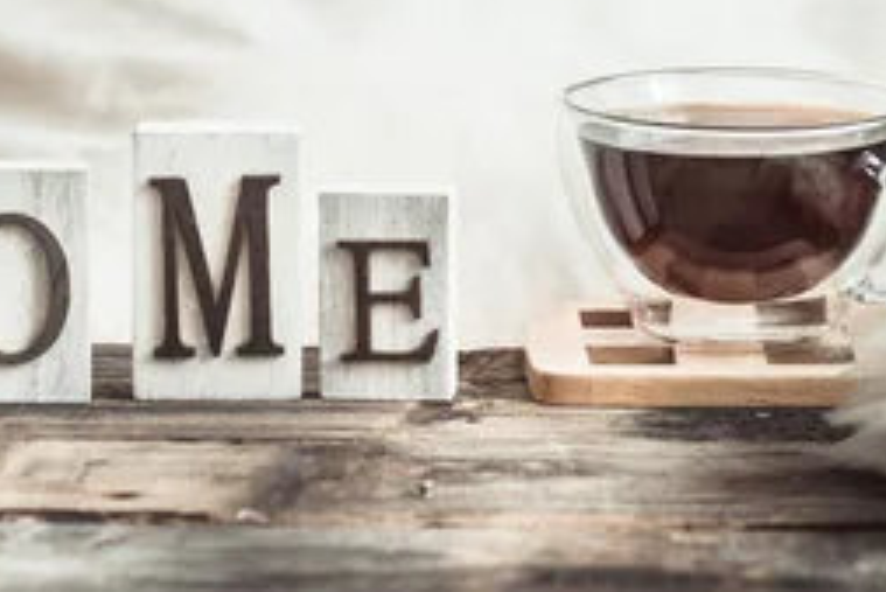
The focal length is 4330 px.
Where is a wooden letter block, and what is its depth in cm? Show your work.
Pixel: (215, 264)
Edge pixels: (215, 127), (218, 397)
Size in the image = √((218 − 215)² + (397 − 127)²) = 270 px
True size ≈ 8.2 cm
Distance from the camera = focal length × true size ÷ size in the image = 4330 × 8.2 ÷ 270 = 131.5 cm
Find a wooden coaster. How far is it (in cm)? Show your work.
Pixel: (667, 369)
Edge pixels: (527, 355), (852, 383)
Size in the image = √((852 − 527)² + (383 − 355)²) = 326 px
True size ≈ 10.2 cm
Distance from the camera = focal length × true size ÷ size in the image = 4330 × 10.2 ÷ 326 = 135.5 cm
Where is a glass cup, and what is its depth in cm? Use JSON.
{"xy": [744, 194], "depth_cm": 135.0}
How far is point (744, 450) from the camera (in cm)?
128.9
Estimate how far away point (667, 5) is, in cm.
164.4
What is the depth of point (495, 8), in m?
1.634
